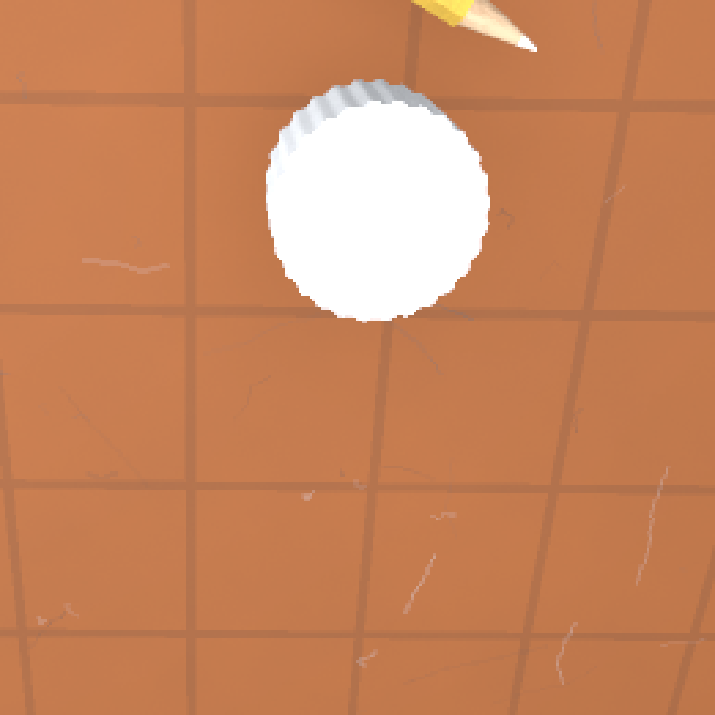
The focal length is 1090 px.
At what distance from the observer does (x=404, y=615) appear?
296 mm

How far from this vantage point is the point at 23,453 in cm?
26.5

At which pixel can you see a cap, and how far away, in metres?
(376, 201), 0.225 metres

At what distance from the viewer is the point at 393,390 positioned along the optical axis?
0.270 meters

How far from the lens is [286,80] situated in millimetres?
241
